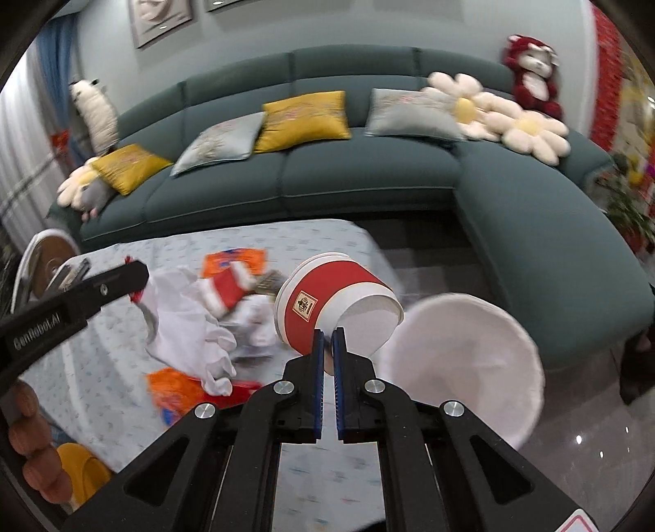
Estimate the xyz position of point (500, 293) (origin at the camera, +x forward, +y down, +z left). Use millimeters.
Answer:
(577, 49, -464)

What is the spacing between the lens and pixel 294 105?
1021 millimetres

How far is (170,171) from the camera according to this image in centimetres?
114.7

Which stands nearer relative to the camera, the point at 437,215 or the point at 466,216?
the point at 466,216

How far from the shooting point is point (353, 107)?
111.5 cm

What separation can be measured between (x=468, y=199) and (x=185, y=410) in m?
0.948

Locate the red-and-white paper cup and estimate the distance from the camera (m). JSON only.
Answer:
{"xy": [334, 301], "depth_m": 0.140}

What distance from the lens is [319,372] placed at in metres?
0.094

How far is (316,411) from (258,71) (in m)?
1.627

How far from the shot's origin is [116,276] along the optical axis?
0.107 m

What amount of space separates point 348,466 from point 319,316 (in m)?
0.230

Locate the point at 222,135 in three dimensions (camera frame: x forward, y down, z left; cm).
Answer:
(97.9, -65.3, 49.3)

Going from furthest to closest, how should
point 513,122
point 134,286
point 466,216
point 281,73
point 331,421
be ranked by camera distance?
1. point 281,73
2. point 513,122
3. point 466,216
4. point 331,421
5. point 134,286

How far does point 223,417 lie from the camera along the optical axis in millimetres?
69

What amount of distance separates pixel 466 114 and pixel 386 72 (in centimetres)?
50.1

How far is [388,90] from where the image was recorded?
1.035 metres

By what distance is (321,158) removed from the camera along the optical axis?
90.2 cm

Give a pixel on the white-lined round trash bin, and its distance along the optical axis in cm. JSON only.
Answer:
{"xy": [463, 364], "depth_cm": 42.8}

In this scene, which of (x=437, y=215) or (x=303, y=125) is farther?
(x=437, y=215)
